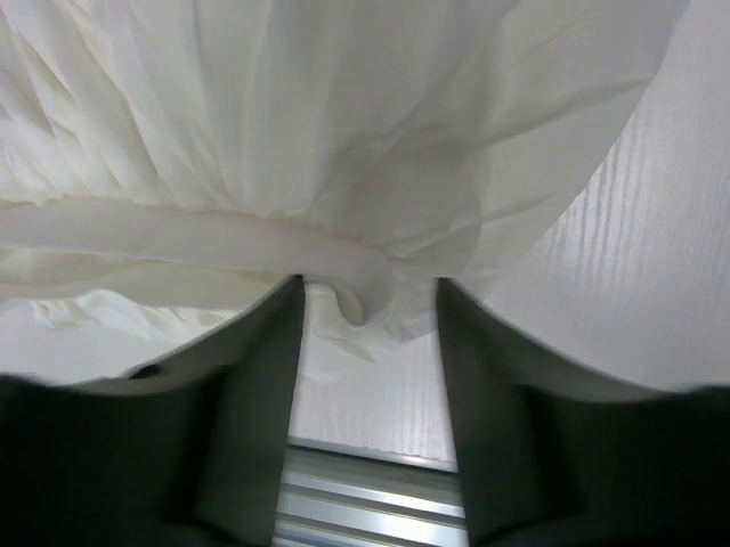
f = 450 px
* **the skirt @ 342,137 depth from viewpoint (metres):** 0.170
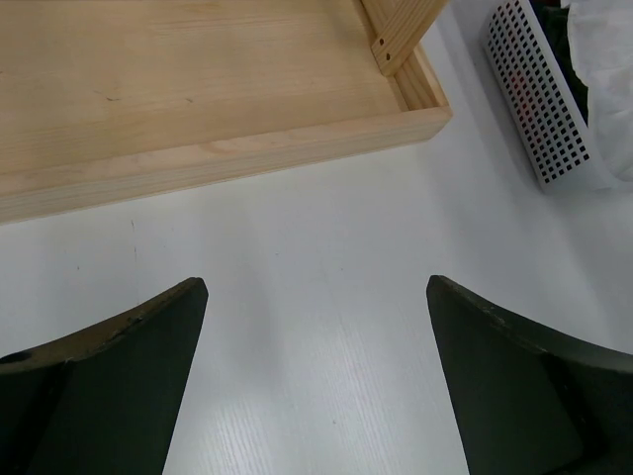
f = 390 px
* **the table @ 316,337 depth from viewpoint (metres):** 0.363
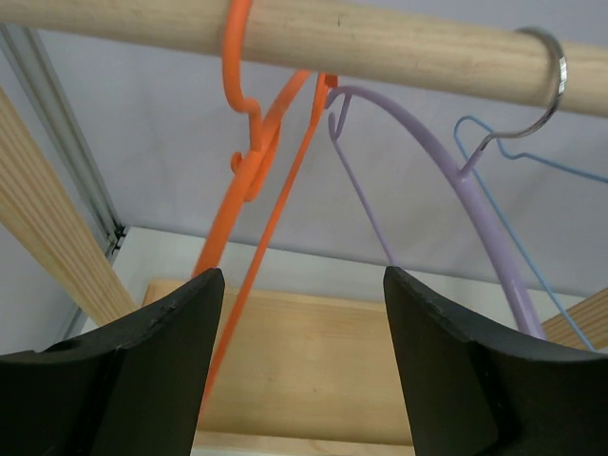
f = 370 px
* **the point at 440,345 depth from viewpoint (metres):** 0.088
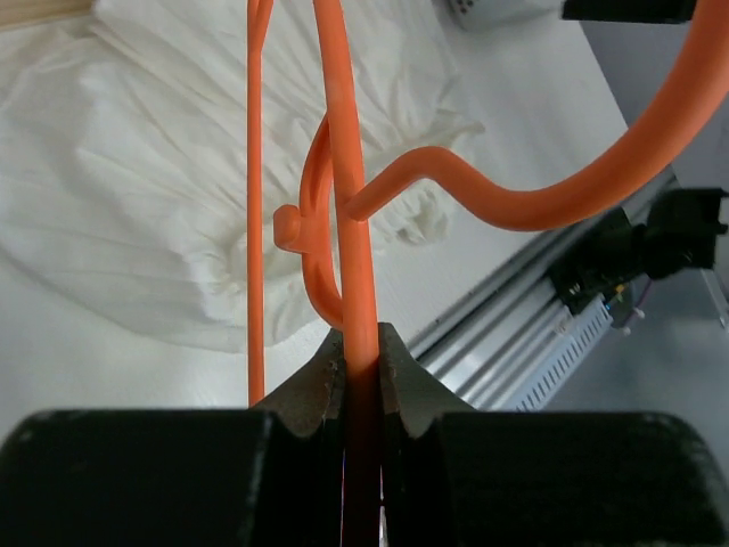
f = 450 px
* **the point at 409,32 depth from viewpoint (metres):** 0.391
